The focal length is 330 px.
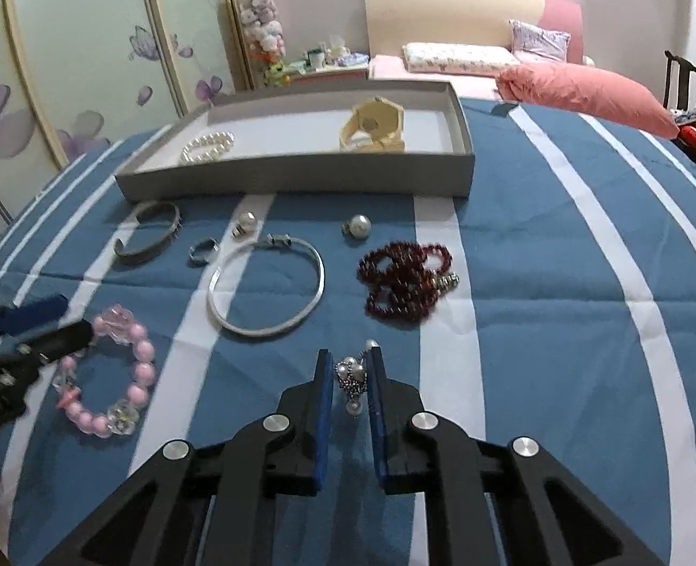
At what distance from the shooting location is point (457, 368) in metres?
0.138

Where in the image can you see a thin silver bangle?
[265,328]

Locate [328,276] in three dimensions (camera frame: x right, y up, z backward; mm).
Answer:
(-11, 3, -183)

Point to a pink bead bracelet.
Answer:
(139, 373)

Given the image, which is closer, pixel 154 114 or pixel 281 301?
pixel 281 301

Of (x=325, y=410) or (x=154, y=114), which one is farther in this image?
(x=154, y=114)

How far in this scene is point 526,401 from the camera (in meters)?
0.121

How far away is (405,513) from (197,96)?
1914mm

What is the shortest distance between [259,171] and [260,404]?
0.168 m

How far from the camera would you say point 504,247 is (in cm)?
18.2

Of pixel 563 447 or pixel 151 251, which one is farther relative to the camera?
pixel 151 251

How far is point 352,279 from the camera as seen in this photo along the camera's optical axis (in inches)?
7.08

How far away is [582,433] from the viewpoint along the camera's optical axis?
106 millimetres

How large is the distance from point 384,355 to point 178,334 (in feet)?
0.374

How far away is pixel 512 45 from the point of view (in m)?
1.491

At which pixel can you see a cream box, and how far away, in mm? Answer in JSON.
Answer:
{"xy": [371, 130], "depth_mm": 278}

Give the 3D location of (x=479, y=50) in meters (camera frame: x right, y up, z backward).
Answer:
(0.768, 1.350, -1.453)

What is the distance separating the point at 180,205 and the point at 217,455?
246 mm

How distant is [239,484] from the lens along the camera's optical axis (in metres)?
0.056

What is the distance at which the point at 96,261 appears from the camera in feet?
0.736

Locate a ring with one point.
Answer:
(203, 251)

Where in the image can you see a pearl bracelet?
(208, 146)

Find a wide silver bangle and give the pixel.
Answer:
(142, 256)
